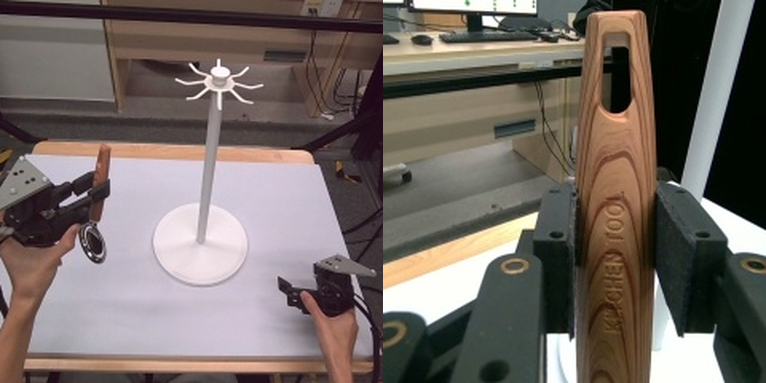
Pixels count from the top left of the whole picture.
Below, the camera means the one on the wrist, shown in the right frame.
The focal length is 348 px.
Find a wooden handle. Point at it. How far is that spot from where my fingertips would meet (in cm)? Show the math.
Where the fingertips would meet: at (607, 214), depth: about 11.4 cm
Wooden handle: at (616, 198), depth: about 9.4 cm
Forward = object depth - fingertip depth = 9.4 - 11.4 = -2.0 cm
Right of the fingertips: about 0.1 cm
Down from the fingertips: about -0.6 cm
Total distance = sqrt(forward^2 + right^2 + down^2) = sqrt((-2.0)^2 + 0.1^2 + (-0.6)^2) = 2.1 cm
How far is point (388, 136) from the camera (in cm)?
135.3
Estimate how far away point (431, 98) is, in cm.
138.1
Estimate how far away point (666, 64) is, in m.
1.521
